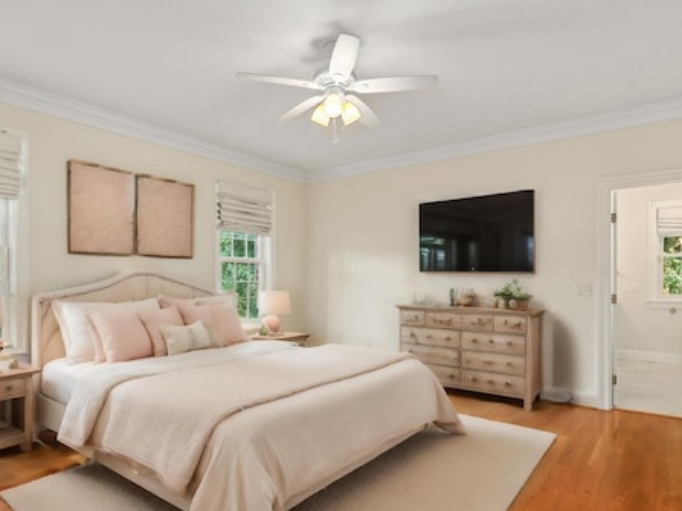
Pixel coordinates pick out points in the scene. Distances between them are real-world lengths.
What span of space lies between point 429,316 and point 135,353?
291 cm

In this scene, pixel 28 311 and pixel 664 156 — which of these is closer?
pixel 28 311

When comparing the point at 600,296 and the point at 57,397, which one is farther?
the point at 600,296

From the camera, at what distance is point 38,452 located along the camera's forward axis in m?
2.97

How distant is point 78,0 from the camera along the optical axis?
7.76 ft

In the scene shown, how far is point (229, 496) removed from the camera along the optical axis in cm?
182

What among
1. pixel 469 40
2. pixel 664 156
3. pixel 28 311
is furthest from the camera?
pixel 664 156

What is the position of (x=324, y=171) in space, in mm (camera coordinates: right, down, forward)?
(-238, -1106, 6119)

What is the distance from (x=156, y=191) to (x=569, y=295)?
161 inches

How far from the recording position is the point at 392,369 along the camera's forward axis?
10.3 ft

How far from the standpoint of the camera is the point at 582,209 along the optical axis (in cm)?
446

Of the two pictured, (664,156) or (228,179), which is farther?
(228,179)

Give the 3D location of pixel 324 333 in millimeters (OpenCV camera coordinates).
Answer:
(-238, 1049, 6115)

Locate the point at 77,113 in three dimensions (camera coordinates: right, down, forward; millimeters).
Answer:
(-2241, -1200, 3771)

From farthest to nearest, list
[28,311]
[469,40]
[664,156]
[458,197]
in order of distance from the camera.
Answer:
1. [458,197]
2. [664,156]
3. [28,311]
4. [469,40]

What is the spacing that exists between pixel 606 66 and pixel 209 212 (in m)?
3.72

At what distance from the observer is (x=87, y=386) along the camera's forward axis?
259 cm

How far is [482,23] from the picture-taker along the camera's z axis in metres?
2.71

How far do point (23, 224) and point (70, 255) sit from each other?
432mm

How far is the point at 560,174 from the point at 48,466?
15.9ft

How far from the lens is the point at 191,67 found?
10.3ft

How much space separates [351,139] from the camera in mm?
4877

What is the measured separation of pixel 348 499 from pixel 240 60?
109 inches
